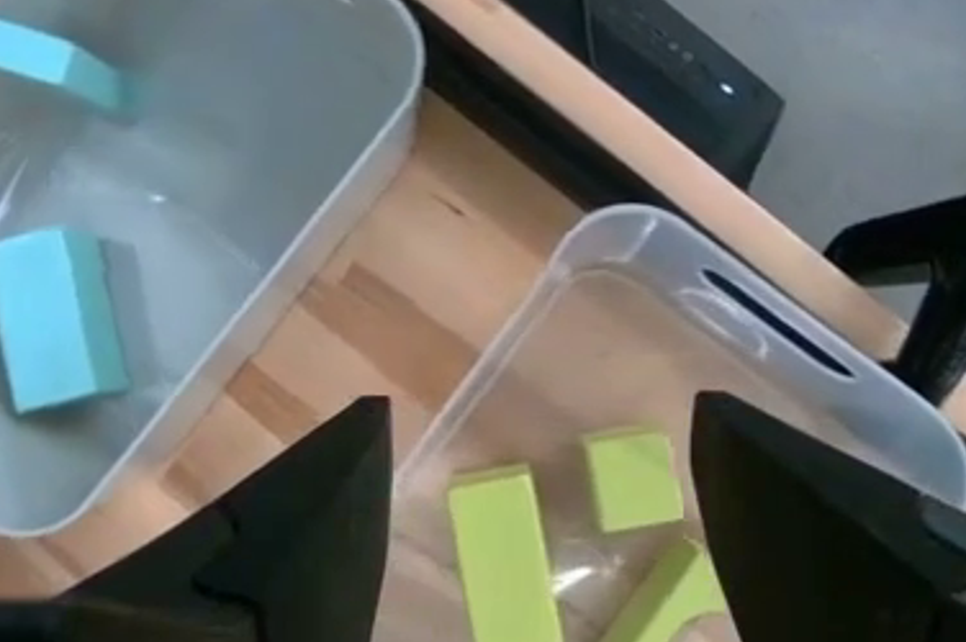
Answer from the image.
> Would the left-right distance between the blue block @ 42,265 and the yellow-green block @ 489,499 start shrinking if the blue block @ 42,265 rolled toward the right of the picture?
yes
> Which appears later when sweeping across the photo from left to right, the yellow-green block @ 489,499 or the blue block @ 42,265?
the yellow-green block
> If fog creeps into the image from the top edge, which of the yellow-green block @ 489,499 or the blue block @ 42,265 is swallowed first?
the blue block
